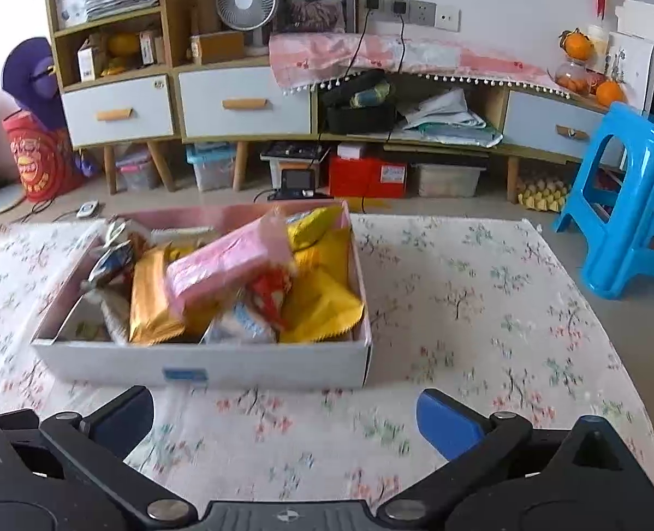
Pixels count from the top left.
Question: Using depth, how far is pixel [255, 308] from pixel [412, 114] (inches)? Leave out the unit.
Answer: 37.6

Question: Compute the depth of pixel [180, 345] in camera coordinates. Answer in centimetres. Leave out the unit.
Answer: 24.4

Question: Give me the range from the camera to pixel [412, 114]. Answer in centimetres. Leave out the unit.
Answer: 106.6

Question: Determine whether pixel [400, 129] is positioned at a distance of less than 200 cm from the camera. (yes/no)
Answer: yes

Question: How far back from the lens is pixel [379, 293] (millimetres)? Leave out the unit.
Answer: 363

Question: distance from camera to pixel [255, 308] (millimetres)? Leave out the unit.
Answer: 275

